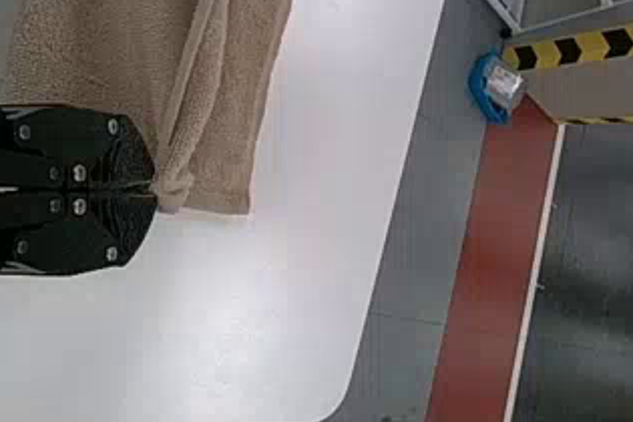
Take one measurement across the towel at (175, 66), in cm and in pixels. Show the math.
Physical span ≈ 16.0 cm
Edges: (13, 33), (267, 85)
Span in pixels = √((267 - 13)² + (85 - 33)²) = 259 px
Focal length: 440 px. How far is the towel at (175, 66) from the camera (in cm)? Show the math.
Depth = focal length × physical span / span in pixels = 440 × 16.0 / 259 = 27.2 cm
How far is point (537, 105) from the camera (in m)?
2.518
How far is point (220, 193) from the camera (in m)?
0.311
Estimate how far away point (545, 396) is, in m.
2.888
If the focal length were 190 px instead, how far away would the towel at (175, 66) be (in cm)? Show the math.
Depth = focal length × physical span / span in pixels = 190 × 16.0 / 259 = 11.7 cm
